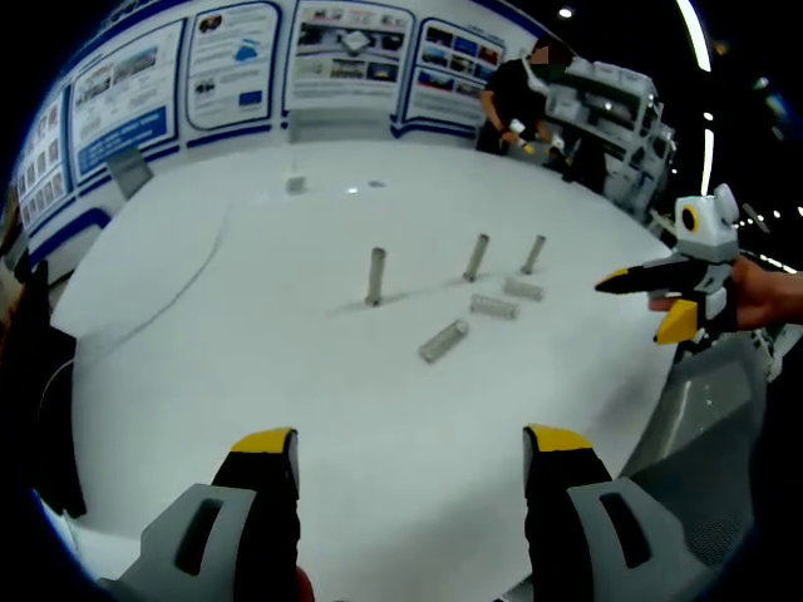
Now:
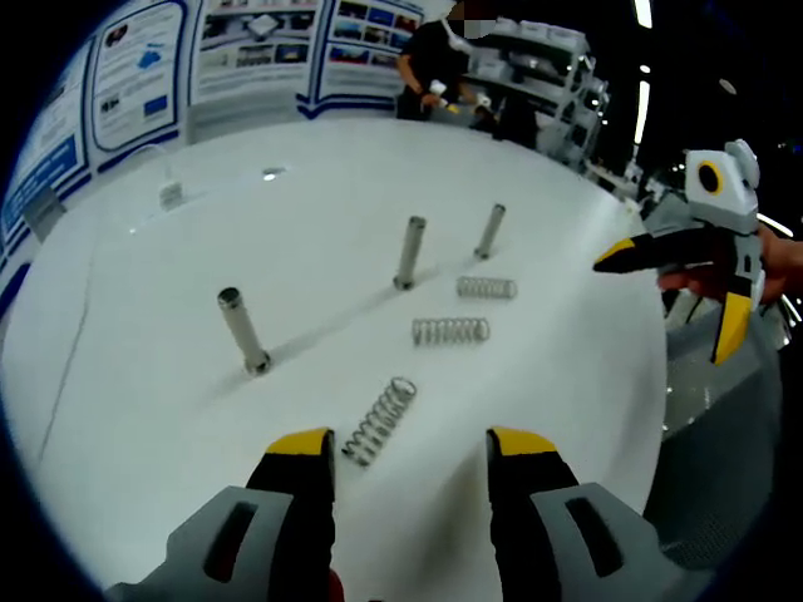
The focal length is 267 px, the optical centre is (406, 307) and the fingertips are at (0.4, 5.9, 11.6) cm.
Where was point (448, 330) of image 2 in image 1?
[494, 307]
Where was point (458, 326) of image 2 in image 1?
[501, 307]
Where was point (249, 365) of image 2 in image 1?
[367, 300]
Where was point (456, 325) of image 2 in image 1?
[499, 306]
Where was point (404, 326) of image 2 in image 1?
[466, 301]
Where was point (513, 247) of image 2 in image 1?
[552, 270]
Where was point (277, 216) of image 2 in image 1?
[385, 219]
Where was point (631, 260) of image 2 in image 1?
[627, 284]
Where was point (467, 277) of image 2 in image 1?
[512, 280]
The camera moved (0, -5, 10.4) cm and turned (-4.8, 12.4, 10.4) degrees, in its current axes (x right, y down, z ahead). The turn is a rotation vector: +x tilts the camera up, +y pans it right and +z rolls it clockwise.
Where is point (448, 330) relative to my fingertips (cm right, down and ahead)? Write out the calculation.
Same point in image 1: (494, 307)
Lens distortion: small
Without the rotation = (494, 307) rotated by (4.8, -12.4, -10.4) degrees = (431, 275)
Shift in y = 275 - 330 = -55 px
Pixels from centre = 275 - 307 = -32 px
Depth = (focal length * move down - pixels from centre * move ahead) / shift = (267 * (-5) - (-32) * 10.4) / (-55) = (-1335 - (-332.8)) / (-55) = -1002.2 / (-55) = 18.2 cm
Right of the camera = (x - centre x) * depth / focal length = (448 - 406) * 18.2 / 267 = 2.9 cm
Down from the camera = (y - centre y) * depth / focal length = (330 - 307) * 18.2 / 267 = 1.6 cm
Offset = (right, down, depth) - fingertips = (2.9, 1.6, 18.2) - (0.4, 5.9, 11.6) = (2.5, -4.3, 6.6) cm
If I closed now, would that point be between the fingertips? no
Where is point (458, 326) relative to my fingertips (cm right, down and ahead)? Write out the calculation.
Same point in image 1: (501, 307)
Lens distortion: small
Without the rotation = (501, 307) rotated by (4.8, -12.4, -10.4) degrees = (437, 274)
Shift in y = 274 - 326 = -52 px
Pixels from centre = 274 - 307 = -33 px
Depth = (focal length * move down - pixels from centre * move ahead) / shift = (267 * (-5) - (-33) * 10.4) / (-52) = (-1335 - (-343.2)) / (-52) = -991.8 / (-52) = 19.1 cm
Right of the camera = (x - centre x) * depth / focal length = (458 - 406) * 19.1 / 267 = 3.7 cm
Down from the camera = (y - centre y) * depth / focal length = (326 - 307) * 19.1 / 267 = 1.4 cm
Offset = (right, down, depth) - fingertips = (3.7, 1.4, 19.1) - (0.4, 5.9, 11.6) = (3.3, -4.5, 7.5) cm
If I closed now, would that point be between the fingertips? no
